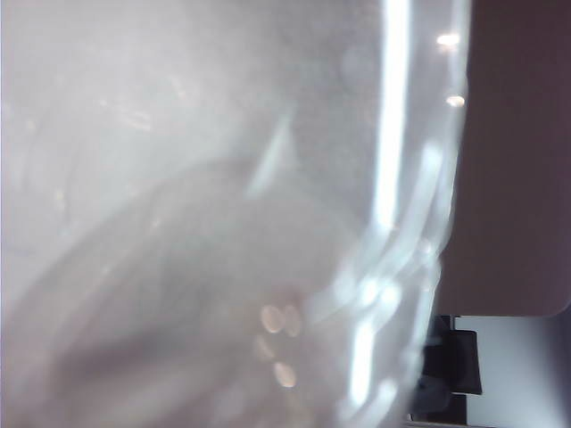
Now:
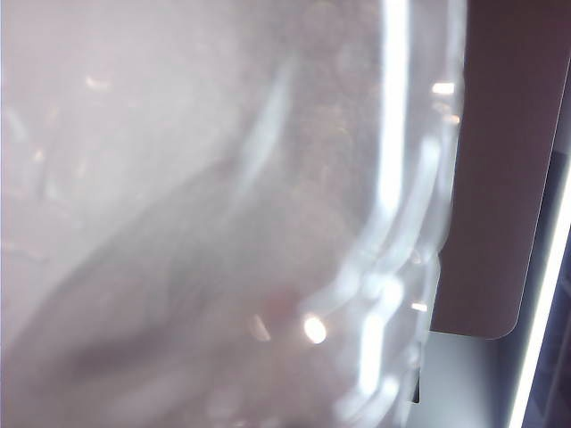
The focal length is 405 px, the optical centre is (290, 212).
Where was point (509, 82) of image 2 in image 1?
[524, 41]
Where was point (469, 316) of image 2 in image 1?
[519, 295]
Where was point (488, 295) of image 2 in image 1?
[537, 271]
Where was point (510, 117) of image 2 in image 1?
[531, 77]
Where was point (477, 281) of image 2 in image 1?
[522, 257]
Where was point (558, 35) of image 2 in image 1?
out of view
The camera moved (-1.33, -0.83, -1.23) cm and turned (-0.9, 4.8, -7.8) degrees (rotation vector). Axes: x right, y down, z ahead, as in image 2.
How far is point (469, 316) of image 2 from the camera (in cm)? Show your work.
In image 1: (519, 295)
Lens distortion: small
With the camera's turn undone = (519, 295) rotated by (0.9, -4.8, 7.8) degrees = (463, 312)
Shift in x = 463 - 469 = -6 px, too small to triangulate
Estimated depth ~ 55.3 cm
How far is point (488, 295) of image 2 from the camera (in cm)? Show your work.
In image 1: (537, 271)
Lens distortion: small
With the camera's turn undone = (537, 271) rotated by (0.9, -4.8, 7.8) degrees = (483, 291)
Shift in x = 483 - 488 = -5 px, too small to triangulate
Estimated depth ~ 54.0 cm
